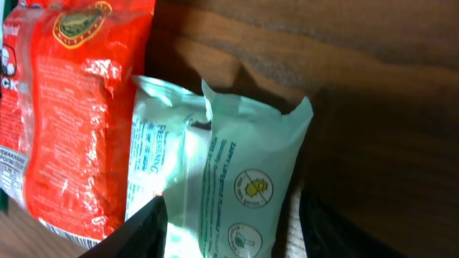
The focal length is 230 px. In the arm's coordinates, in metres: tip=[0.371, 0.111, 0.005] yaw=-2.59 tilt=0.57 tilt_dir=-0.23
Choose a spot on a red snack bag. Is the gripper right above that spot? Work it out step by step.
Red snack bag: at (78, 107)
Where the gripper would land: (226, 213)
Error right in the picture ≈ -0.064 m
Error up in the picture ≈ 0.043 m
Picture right, in the arm's axes = (cos(yaw), sin(yaw)) = (cos(-2.59), sin(-2.59)) = (-0.852, -0.524)
Picture up, in the arm's axes = (-sin(yaw), cos(yaw)) = (0.524, -0.852)
Move = error right · picture right + error up · picture up = -0.064 · (-0.852, -0.524) + 0.043 · (0.524, -0.852) = (0.077, -0.003) m
Target = tip + move = (0.371, 0.111) + (0.077, -0.003) = (0.448, 0.108) m
Distance to move = √(0.077² + (-0.003)²) = 0.077 m
Lined up (within 0.02 m)? 0.077 ≥ 0.02, so no
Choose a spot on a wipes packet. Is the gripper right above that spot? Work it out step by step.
Wipes packet: at (251, 173)
Where the gripper would land: (226, 213)
Error right in the picture ≈ 0.014 m
Error up in the picture ≈ 0.021 m
Picture right, in the arm's axes = (cos(yaw), sin(yaw)) = (cos(-2.59), sin(-2.59)) = (-0.852, -0.524)
Picture up, in the arm's axes = (-sin(yaw), cos(yaw)) = (0.524, -0.852)
Move = error right · picture right + error up · picture up = 0.014 · (-0.852, -0.524) + 0.021 · (0.524, -0.852) = (-0.001, -0.025) m
Target = tip + move = (0.371, 0.111) + (-0.001, -0.025) = (0.370, 0.086) m
Distance to move = √((-0.001)² + (-0.025)²) = 0.025 m
Lined up (within 0.02 m)? 0.025 ≥ 0.02, so no
